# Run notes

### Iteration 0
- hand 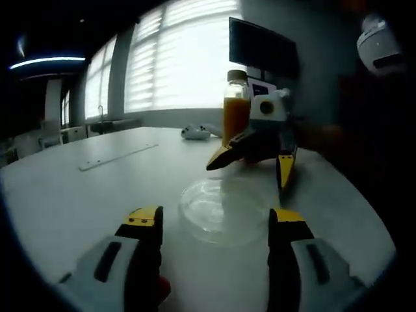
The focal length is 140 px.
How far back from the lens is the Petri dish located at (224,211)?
Looking through the camera, the Petri dish located at (224,211) is about 16.0 centimeters away.
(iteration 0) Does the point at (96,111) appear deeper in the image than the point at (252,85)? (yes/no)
yes

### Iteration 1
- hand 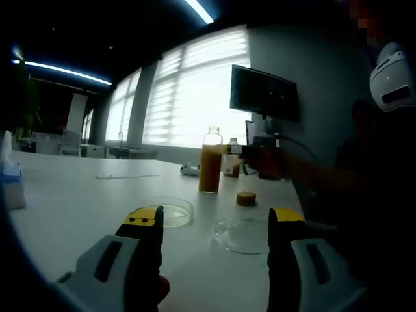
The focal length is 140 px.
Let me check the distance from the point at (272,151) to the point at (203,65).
Between the point at (272,151) and the point at (203,65), the distance is 182.9 centimeters.
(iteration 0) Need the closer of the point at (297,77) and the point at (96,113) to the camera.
Between the point at (297,77) and the point at (96,113), the one that comes first in depth is the point at (297,77).
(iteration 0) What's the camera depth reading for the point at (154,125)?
Relative to the camera, the point at (154,125) sits at a depth of 162.8 centimeters.
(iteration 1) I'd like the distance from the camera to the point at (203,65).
The depth at the point at (203,65) is 168.6 centimeters.
